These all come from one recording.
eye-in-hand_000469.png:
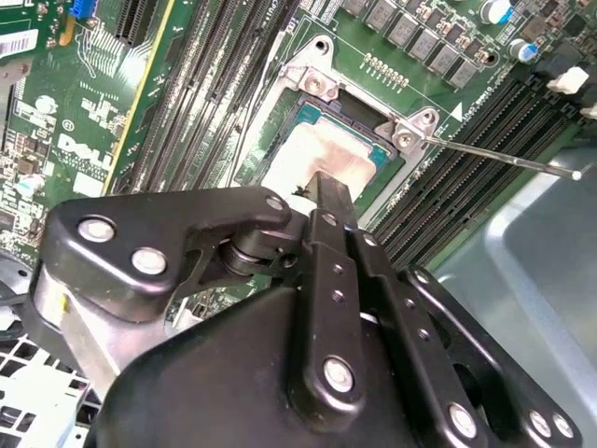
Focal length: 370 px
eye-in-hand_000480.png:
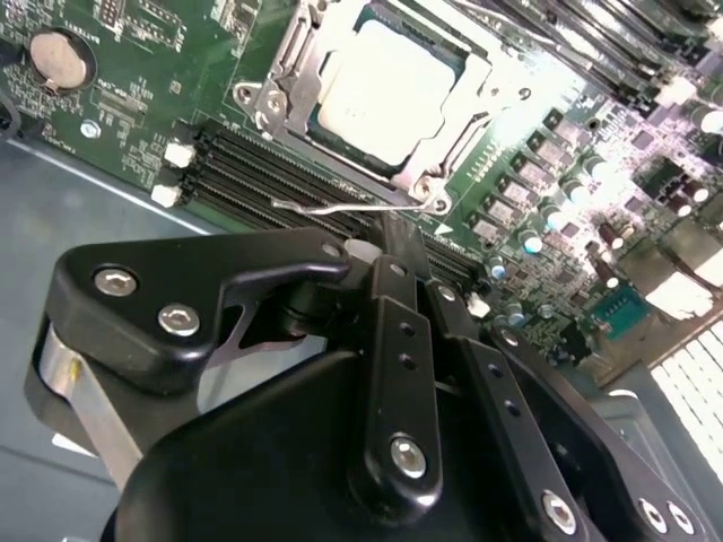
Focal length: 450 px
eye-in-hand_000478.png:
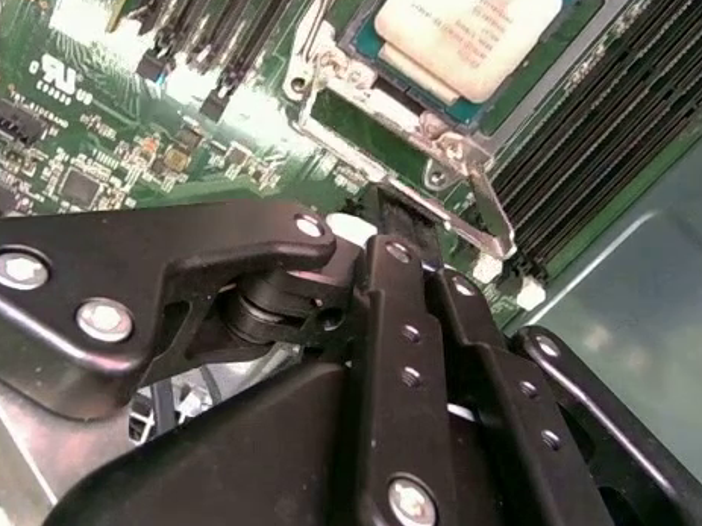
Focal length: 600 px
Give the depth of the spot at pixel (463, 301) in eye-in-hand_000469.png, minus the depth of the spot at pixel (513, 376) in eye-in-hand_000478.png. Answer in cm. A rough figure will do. 9 cm
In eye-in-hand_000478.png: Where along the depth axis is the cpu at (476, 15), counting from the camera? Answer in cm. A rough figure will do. 17 cm
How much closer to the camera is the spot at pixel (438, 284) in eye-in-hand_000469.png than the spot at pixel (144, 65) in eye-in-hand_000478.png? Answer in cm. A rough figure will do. 5 cm
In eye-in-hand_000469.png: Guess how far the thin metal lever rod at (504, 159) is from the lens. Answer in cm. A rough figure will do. 12 cm
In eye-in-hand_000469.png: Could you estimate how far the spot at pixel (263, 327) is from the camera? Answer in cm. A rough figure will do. 7 cm
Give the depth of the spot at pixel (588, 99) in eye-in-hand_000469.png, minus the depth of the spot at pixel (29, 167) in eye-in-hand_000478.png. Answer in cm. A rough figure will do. -6 cm
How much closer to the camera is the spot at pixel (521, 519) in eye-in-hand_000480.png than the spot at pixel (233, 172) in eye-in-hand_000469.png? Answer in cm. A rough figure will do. 12 cm
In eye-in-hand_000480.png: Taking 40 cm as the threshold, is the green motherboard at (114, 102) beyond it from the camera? no
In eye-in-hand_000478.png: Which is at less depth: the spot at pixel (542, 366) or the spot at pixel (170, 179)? the spot at pixel (542, 366)
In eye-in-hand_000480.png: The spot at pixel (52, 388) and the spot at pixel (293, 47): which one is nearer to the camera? the spot at pixel (52, 388)
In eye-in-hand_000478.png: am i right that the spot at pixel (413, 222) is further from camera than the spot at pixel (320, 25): no
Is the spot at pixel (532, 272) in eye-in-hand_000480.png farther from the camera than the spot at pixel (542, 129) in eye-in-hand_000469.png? yes
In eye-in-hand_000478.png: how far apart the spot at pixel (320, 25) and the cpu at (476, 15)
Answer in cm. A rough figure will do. 5 cm
